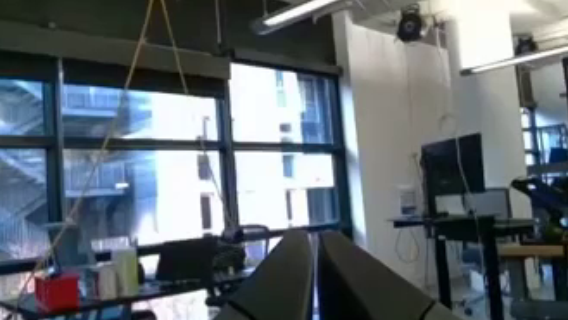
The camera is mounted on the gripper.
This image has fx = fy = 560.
Find the distance between the spot at pixel (x=247, y=37) and the camera. No need to be exact. 14 ft
In this picture, how far from the camera is the spot at pixel (x=263, y=179)? No need to be exact. 14 ft
From this vantage point, how far off is the spot at pixel (x=378, y=180)? No need to be exact. 15 ft
farther from camera: the spot at pixel (x=391, y=66) than the spot at pixel (x=64, y=4)? Yes
